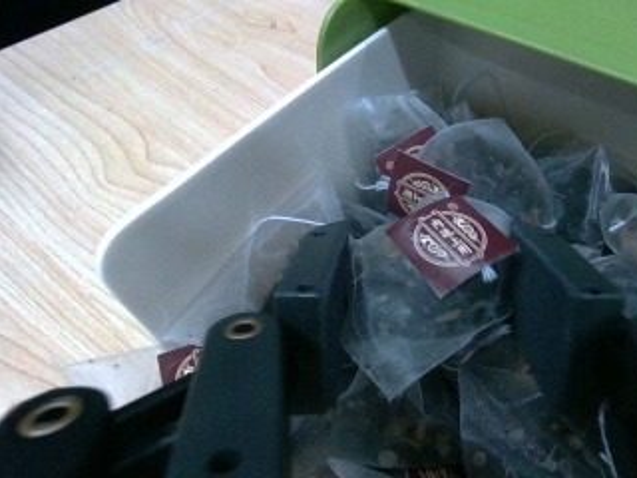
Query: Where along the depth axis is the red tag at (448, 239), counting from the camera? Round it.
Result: roughly 8cm
